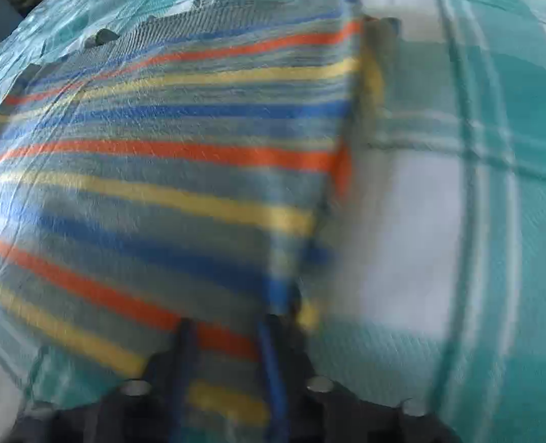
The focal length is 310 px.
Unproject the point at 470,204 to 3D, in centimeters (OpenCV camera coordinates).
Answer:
(8.3, -0.9, 11.3)

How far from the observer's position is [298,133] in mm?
140

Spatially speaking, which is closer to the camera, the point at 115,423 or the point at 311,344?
the point at 115,423

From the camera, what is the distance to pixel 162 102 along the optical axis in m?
0.171

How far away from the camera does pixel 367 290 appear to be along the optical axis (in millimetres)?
109

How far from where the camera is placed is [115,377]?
0.104 meters

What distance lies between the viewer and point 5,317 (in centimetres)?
12.9

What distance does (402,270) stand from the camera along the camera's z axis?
0.109 meters

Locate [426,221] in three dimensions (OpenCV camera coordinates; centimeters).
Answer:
(6.2, -0.1, 11.5)

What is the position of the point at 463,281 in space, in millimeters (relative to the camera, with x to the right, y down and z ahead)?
(73, 20, 101)

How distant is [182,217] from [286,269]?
0.170ft

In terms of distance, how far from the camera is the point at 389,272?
11.0 cm

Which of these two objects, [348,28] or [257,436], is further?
[348,28]

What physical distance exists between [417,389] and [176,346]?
84mm

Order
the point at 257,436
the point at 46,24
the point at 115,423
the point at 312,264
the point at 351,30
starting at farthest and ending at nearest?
the point at 46,24 > the point at 351,30 > the point at 312,264 > the point at 257,436 > the point at 115,423

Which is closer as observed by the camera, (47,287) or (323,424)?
(323,424)

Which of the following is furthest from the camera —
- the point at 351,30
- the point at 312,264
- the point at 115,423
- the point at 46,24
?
the point at 46,24

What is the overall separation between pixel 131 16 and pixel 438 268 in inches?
14.86

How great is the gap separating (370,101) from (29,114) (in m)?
0.311

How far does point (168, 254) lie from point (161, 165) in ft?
0.163

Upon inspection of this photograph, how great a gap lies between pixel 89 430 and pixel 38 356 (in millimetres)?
98

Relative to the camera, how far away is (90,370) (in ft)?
0.353

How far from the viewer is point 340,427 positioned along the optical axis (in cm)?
6.0
